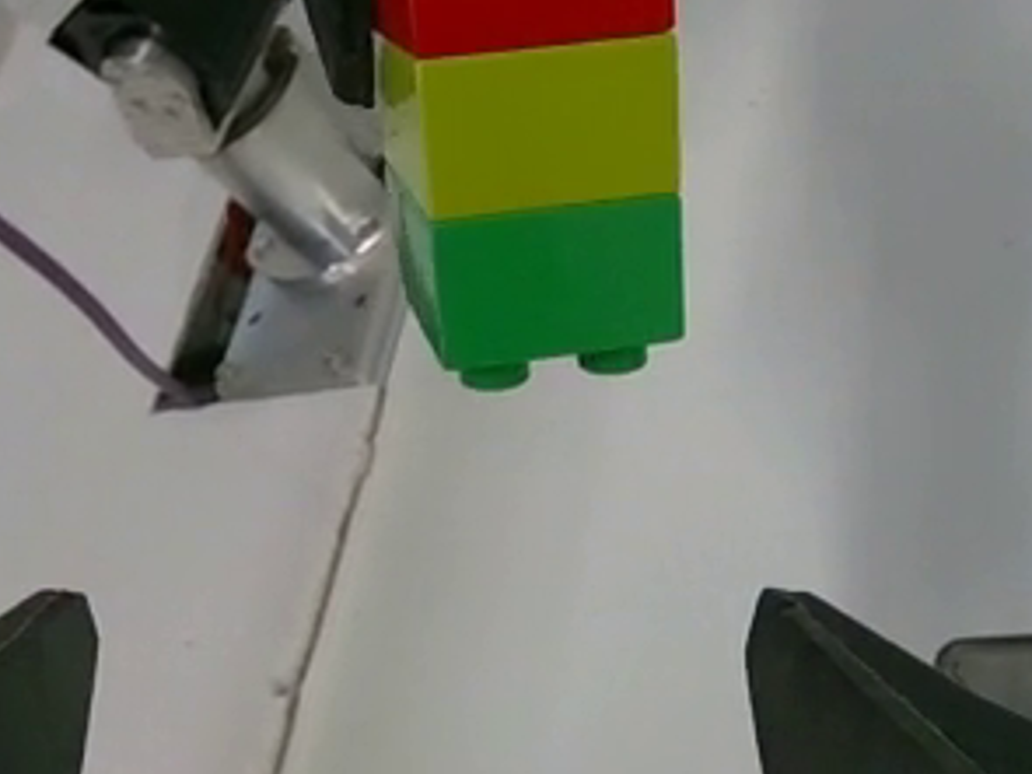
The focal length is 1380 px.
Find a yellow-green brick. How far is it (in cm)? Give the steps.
Location: (533, 127)
Edges: (528, 52), (535, 209)
Size in the image = √((535 - 528)² + (209 - 52)²) = 157 px
Actual size ≈ 1.8 cm
Depth = focal length × actual size / size in the image = 1380 × 1.8 / 157 = 15.8 cm
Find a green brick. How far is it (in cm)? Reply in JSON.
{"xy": [509, 292], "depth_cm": 17.0}
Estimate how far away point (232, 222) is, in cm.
64.6
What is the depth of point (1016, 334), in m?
0.40
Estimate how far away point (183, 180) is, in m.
0.70
